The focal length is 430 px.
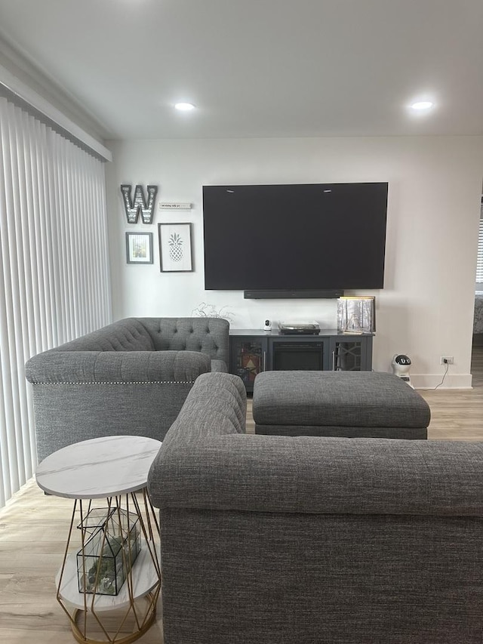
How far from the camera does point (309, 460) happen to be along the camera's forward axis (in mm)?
1051

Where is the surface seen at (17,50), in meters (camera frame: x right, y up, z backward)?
(-1.27, 1.53, -2.43)

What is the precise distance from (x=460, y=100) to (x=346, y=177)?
118 centimetres

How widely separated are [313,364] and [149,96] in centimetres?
259

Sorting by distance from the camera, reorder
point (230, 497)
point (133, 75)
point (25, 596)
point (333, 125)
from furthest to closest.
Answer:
point (333, 125) → point (133, 75) → point (25, 596) → point (230, 497)

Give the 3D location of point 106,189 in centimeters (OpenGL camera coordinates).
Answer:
(-131, 129, -416)

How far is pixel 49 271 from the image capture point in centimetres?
290

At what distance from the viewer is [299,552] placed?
1.08 meters

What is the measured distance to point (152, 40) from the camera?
2289mm

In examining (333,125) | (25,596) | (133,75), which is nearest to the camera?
(25,596)

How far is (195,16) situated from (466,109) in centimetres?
237

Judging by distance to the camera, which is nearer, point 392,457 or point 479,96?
point 392,457

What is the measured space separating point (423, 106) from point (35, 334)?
128 inches

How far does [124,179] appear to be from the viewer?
4.16 metres

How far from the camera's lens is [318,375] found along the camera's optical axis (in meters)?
2.90

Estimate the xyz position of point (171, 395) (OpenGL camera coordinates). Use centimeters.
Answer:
(-37, -39, -225)

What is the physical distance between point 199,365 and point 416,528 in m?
1.37

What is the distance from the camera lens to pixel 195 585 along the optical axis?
1.11 m

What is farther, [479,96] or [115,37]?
[479,96]

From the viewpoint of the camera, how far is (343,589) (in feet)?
3.58

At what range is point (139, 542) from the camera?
1651 millimetres

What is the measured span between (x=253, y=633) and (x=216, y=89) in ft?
9.87

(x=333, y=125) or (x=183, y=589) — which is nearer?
(x=183, y=589)
